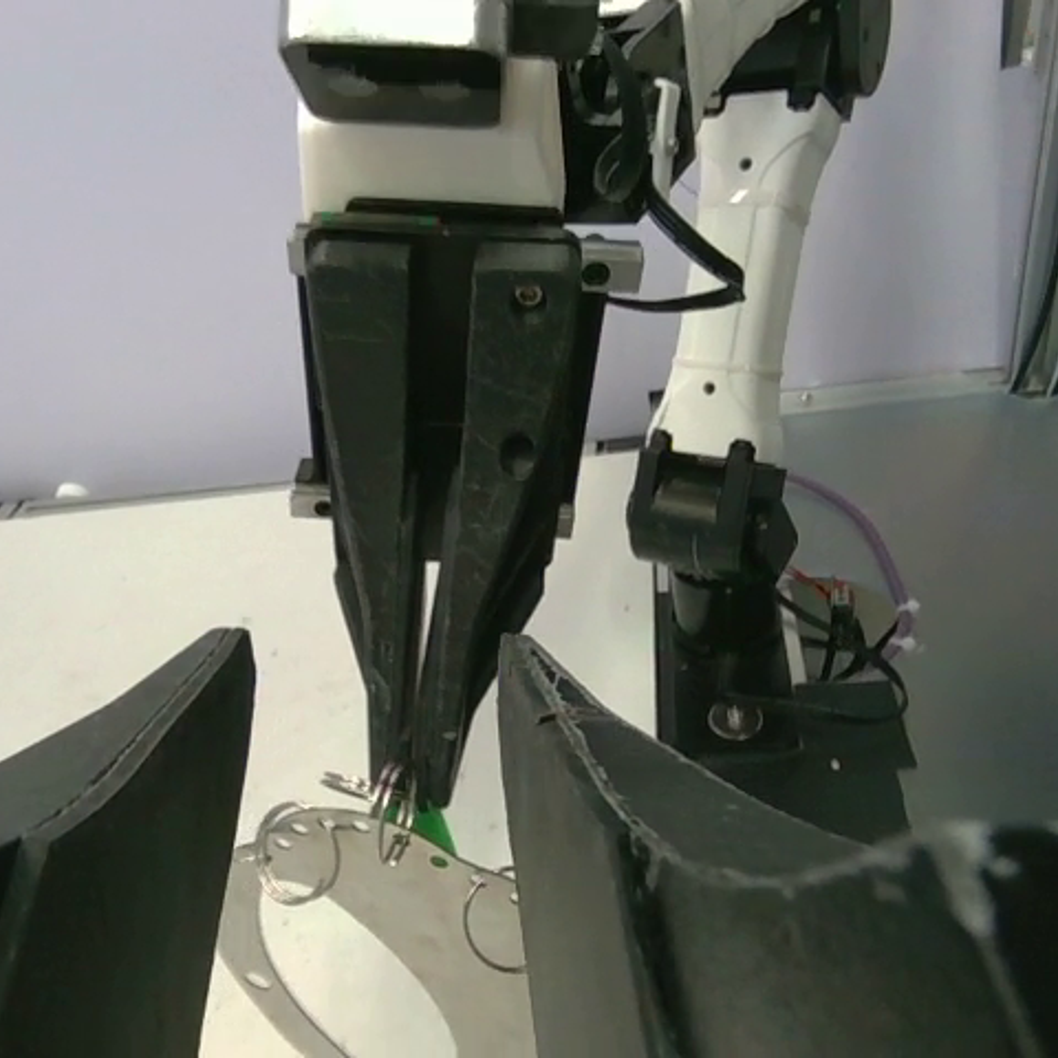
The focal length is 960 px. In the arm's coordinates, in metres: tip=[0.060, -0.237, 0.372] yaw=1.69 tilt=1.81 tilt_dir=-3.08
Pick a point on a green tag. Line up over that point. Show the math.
Green tag: pixel (428, 827)
Going straight down, the gripper lands: below the picture
Offset right in the picture: about -0.008 m
Offset up in the picture: about 0.024 m
Picture right, in the arm's axes = (cos(yaw), sin(yaw)) = (cos(1.69), sin(1.69)) = (-0.119, 0.993)
Picture up, in the arm's axes = (-sin(yaw), cos(yaw)) = (-0.993, -0.119)
Move = offset right * picture right + offset up * picture up = -0.008 * (-0.119, 0.993) + 0.024 * (-0.993, -0.119) = (-0.023, -0.011) m
Goal = tip + move = (0.060, -0.237) + (-0.023, -0.011) = (0.037, -0.248) m
Distance to move = sqrt((-0.023)^2 + (-0.011)^2) = 0.025 m
Lined up to begin with (within 0.02 m)? 0.025 >= 0.02, so no
